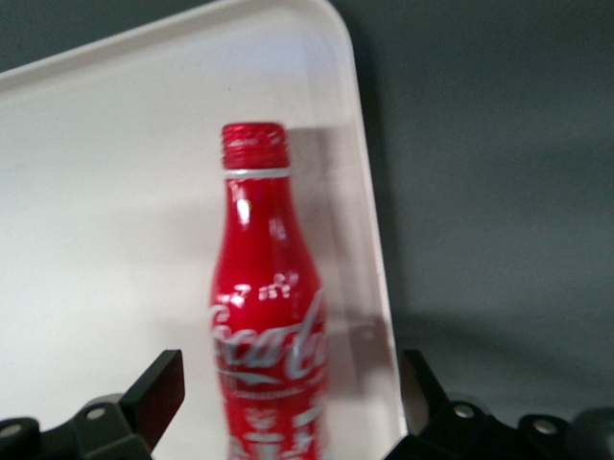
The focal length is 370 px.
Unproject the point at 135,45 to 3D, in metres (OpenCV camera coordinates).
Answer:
(-0.088, -0.093, 0.185)

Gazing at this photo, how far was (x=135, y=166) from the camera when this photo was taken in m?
0.198

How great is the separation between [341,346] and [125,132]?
6.29 inches

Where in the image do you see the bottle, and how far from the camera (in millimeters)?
(269,316), 141 millimeters

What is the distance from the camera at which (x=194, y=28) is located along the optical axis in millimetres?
177

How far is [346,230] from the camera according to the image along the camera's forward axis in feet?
0.578

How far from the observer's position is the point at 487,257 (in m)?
0.165

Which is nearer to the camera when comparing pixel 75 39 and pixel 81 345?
pixel 75 39

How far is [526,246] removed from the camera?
160mm

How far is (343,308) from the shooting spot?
183 millimetres

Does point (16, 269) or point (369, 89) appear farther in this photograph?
point (16, 269)

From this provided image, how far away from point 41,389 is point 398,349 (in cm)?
23.6

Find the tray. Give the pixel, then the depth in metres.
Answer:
(115, 192), 0.204 metres

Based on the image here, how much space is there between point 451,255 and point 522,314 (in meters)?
0.041

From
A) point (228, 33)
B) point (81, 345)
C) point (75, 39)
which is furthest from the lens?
point (81, 345)

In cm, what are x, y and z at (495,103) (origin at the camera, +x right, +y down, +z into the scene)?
(7.7, -5.4, 15.4)

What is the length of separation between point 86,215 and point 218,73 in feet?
0.369

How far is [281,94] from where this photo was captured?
173mm

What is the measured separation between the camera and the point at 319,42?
164 millimetres
